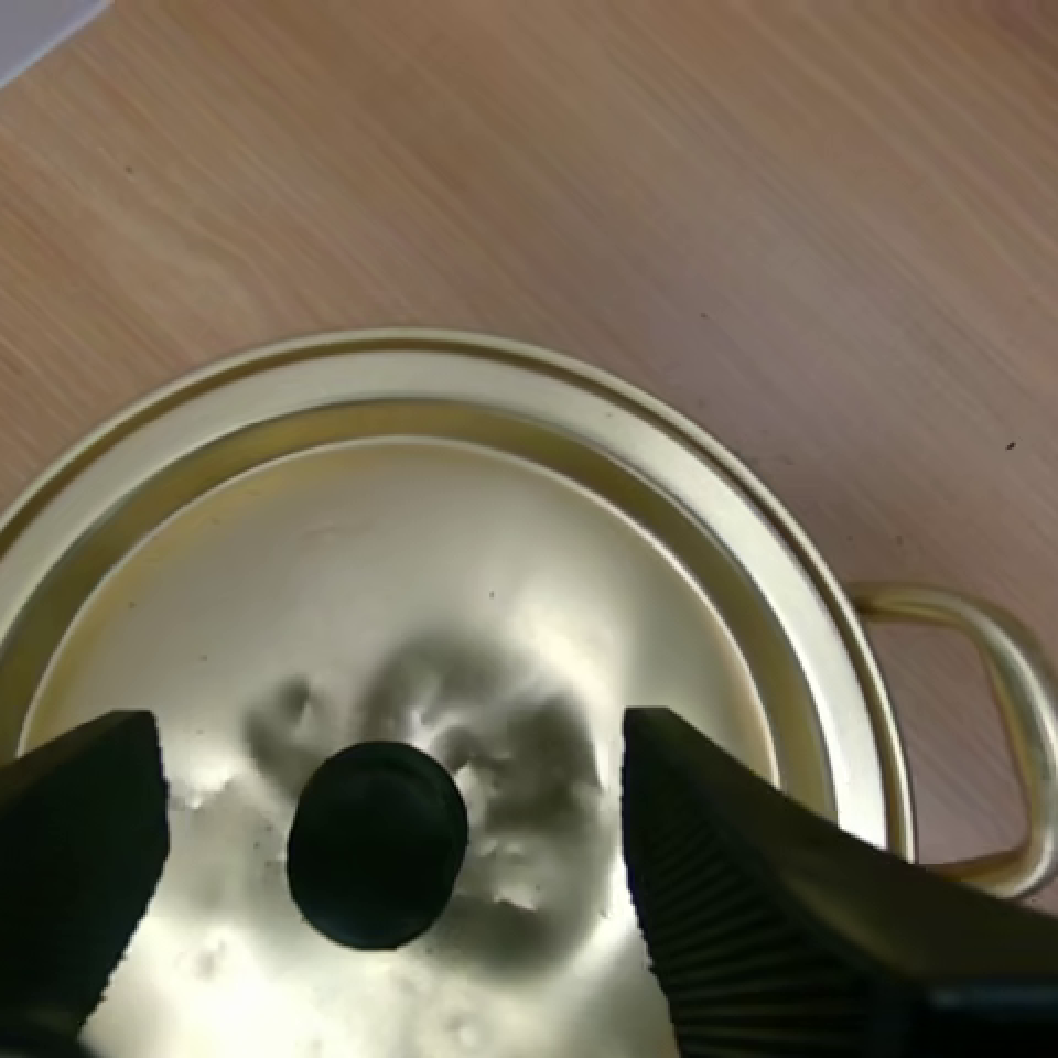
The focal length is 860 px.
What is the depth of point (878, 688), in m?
0.145
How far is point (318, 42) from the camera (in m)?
0.245
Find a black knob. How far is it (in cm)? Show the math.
Position in the image: (378, 843)
Edge pixels: (293, 817), (458, 872)
Span in pixels = √((458 - 293)² + (872 - 817)²) = 174 px
Physical span ≈ 2.5 cm
Distance = focal length · physical span / span in pixels = 860 · 2.5 / 174 = 12.4 cm
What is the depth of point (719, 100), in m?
0.247
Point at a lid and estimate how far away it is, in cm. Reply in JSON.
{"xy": [402, 576], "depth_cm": 15.1}
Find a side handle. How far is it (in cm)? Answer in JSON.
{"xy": [1041, 728], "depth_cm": 13.1}
